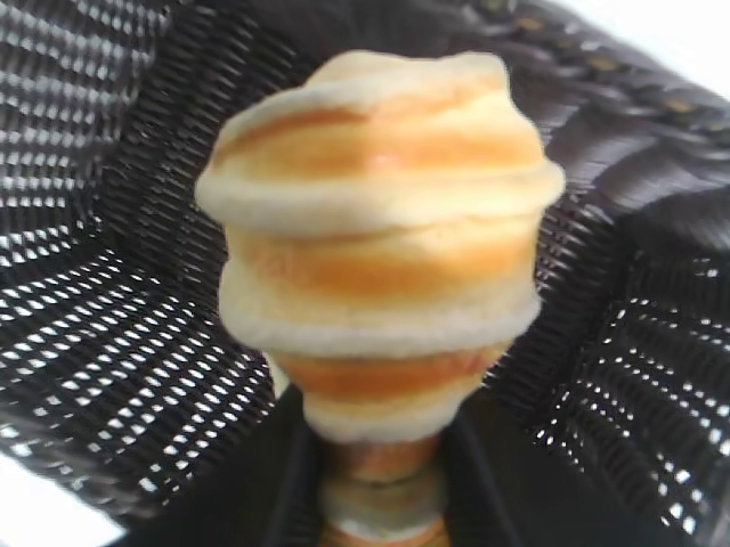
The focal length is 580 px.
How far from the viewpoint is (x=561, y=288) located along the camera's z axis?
246mm

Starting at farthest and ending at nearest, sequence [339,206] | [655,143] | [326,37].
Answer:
[326,37]
[655,143]
[339,206]

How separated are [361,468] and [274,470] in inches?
0.61

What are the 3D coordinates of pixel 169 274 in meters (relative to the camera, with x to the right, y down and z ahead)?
(-0.088, 0.006, 0.260)

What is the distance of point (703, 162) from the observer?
0.467ft

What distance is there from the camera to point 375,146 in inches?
3.16

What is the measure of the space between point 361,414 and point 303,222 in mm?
30

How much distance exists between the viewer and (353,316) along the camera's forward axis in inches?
3.24

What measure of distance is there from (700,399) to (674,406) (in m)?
0.01

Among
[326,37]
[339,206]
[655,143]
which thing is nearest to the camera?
[339,206]

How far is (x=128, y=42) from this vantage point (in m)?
0.24

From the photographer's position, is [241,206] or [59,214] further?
[59,214]

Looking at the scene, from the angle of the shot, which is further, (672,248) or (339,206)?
(672,248)

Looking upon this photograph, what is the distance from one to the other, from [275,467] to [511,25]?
0.364 feet

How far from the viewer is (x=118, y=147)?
0.25 metres

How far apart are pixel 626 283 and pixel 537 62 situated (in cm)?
13.5

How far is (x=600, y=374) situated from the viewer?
23.3cm

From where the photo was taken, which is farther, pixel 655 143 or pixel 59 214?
pixel 59 214

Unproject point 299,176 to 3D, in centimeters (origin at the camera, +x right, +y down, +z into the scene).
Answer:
(-1.0, -1.2, 8.3)

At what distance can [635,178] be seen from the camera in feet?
0.58

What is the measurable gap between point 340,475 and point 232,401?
0.505ft

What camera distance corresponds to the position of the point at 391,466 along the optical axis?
9.1 cm

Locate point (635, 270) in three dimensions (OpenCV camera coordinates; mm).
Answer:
(109, 4, 241)
